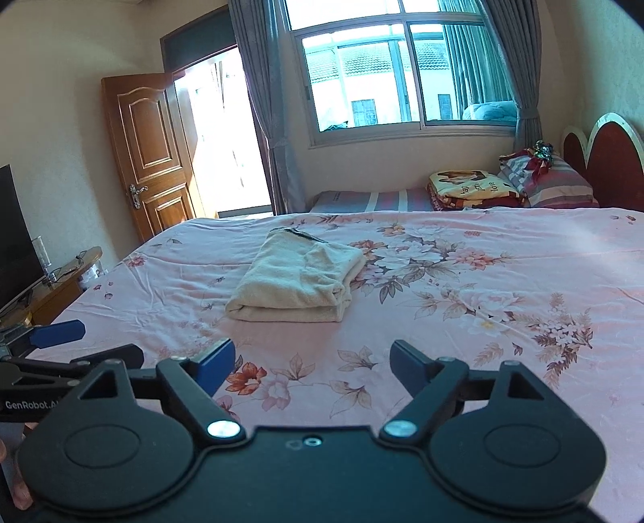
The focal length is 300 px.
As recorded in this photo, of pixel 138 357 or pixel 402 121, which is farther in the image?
pixel 402 121

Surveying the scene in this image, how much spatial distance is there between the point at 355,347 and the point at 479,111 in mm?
2721

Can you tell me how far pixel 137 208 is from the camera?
2047 mm

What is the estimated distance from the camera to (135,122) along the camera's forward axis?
1878mm

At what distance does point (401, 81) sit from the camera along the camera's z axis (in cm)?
191.4

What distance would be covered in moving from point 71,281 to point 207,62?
87.30 inches

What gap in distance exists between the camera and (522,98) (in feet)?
5.038

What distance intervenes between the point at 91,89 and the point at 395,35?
2379mm

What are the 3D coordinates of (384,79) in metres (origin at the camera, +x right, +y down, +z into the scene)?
(0.533, -1.529, 1.940)

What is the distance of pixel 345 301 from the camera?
477mm

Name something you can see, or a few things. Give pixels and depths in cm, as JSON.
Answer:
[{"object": "low table", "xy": [62, 293], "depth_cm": 129.3}]

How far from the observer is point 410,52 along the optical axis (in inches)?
68.42

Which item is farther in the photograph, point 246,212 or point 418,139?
point 246,212

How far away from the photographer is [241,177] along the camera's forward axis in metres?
3.174

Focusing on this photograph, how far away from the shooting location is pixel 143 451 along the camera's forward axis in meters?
0.046

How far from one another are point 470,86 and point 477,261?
3.212 meters

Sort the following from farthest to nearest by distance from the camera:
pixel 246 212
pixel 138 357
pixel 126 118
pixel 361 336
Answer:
pixel 246 212
pixel 126 118
pixel 361 336
pixel 138 357

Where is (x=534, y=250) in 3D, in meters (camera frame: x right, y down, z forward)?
(0.492, -0.056, 0.546)
